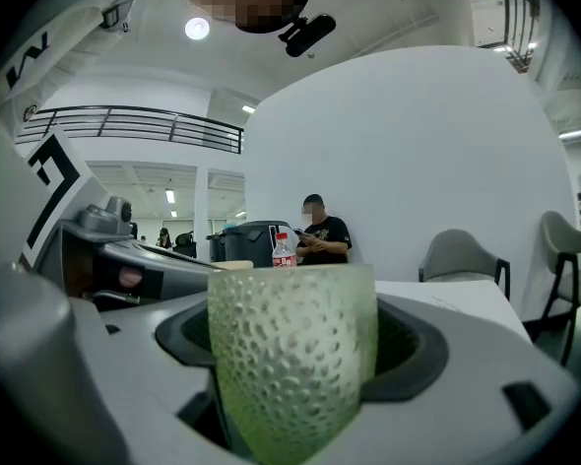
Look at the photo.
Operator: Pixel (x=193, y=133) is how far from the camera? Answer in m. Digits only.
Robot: 2.50
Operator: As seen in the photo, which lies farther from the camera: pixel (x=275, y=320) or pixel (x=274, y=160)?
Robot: pixel (x=274, y=160)
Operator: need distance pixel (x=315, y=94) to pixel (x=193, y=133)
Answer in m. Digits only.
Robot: 2.75
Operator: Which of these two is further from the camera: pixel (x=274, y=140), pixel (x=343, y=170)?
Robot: pixel (x=274, y=140)
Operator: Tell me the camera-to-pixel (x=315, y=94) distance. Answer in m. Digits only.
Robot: 1.28
